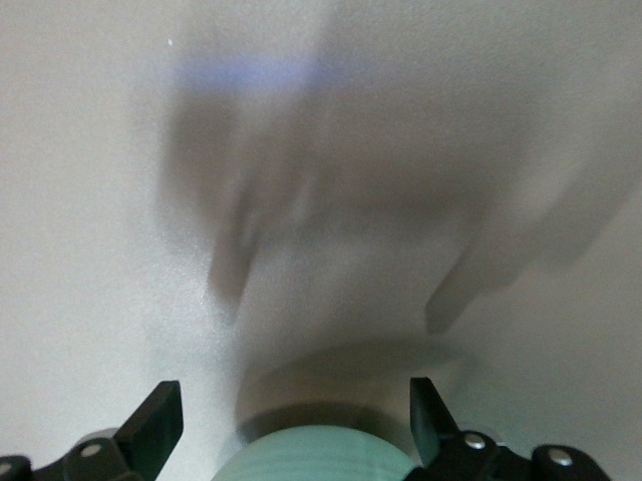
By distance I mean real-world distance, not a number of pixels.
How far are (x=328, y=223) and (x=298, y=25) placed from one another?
6.3 centimetres

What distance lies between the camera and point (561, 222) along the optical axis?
0.14 meters

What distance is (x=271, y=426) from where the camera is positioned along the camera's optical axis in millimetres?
198

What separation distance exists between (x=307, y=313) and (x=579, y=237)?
0.345 ft

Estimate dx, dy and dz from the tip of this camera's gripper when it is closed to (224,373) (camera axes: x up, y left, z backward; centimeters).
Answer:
(-0.1, 3.5, -1.7)

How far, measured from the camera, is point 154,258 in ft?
0.49

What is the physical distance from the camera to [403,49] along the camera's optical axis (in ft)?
0.36

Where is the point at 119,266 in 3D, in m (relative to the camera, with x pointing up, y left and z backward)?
(-0.009, 0.081, -0.153)

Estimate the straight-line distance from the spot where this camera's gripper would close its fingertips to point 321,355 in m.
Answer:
0.02

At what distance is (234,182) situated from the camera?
0.13m

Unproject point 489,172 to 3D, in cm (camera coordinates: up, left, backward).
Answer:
(2.3, -5.4, -12.7)

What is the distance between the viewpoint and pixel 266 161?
12.9 cm

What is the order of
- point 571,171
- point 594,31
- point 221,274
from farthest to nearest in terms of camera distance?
point 221,274
point 571,171
point 594,31

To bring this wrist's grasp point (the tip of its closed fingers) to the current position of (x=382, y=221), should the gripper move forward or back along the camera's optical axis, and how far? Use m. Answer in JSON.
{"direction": "back", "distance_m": 0.026}

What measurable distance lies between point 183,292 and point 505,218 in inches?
4.96

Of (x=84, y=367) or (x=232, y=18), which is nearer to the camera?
(x=232, y=18)

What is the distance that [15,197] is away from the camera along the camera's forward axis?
0.14 m

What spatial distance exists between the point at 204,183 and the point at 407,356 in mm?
111

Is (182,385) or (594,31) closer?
(594,31)

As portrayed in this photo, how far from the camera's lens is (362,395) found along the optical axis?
183 mm

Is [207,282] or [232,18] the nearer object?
[232,18]

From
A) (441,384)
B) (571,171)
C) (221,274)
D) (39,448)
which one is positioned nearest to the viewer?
(571,171)

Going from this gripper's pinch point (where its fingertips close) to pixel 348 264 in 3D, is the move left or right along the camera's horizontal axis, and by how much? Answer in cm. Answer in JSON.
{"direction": "right", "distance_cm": 2.0}

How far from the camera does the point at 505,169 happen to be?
12.6 centimetres

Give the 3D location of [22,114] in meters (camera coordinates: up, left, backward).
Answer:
(0.041, 0.097, -0.124)

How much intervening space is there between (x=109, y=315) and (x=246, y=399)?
0.243 ft
